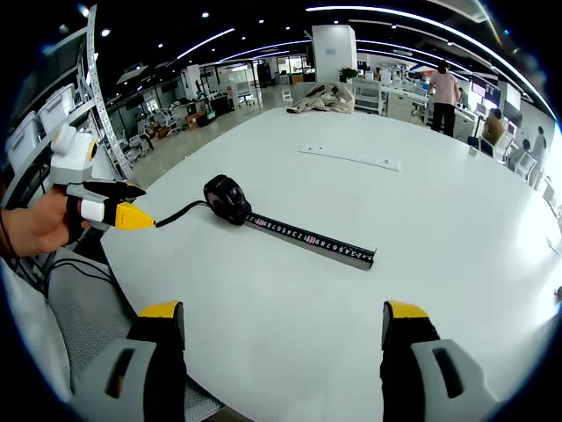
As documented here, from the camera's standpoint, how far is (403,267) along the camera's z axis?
9.53 inches

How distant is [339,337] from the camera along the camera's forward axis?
0.626 ft

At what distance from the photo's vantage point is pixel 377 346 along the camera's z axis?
0.170 metres

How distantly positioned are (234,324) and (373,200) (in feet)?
1.125

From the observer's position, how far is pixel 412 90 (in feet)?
10.482

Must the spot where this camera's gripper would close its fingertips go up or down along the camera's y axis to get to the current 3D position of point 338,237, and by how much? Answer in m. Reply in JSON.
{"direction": "up", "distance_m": 0.028}

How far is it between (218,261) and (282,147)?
0.428m

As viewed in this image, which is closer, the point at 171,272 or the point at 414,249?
the point at 414,249

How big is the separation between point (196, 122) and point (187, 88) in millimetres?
1719

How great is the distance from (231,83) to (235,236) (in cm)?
603.6

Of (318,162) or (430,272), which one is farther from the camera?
(318,162)

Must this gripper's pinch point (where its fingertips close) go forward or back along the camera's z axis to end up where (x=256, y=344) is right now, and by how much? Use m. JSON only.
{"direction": "forward", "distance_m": 0.070}

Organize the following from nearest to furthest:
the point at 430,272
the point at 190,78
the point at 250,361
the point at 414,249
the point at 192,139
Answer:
the point at 250,361 < the point at 430,272 < the point at 414,249 < the point at 192,139 < the point at 190,78

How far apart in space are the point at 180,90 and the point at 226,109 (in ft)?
6.760

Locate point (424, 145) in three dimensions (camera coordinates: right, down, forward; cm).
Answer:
(55.7, -28.6, 54.2)

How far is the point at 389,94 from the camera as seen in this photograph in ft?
7.104

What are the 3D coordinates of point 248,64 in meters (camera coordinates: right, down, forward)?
(-1.184, -5.001, 4.480)

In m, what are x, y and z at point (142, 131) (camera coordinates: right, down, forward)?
(-3.460, -2.103, 3.198)

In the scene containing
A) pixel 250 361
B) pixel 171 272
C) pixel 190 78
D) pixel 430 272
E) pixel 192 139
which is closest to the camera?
pixel 250 361

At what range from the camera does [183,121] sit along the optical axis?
409.6 cm

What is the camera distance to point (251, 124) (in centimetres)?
83.0

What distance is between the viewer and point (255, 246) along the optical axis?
12.14 inches

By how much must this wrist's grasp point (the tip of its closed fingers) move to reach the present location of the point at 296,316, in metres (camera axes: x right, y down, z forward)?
(0.012, 0.067, 0.094)

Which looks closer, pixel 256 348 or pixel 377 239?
pixel 256 348

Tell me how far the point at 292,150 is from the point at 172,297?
1.644ft

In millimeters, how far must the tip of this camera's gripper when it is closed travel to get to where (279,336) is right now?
117

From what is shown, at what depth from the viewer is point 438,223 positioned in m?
0.286
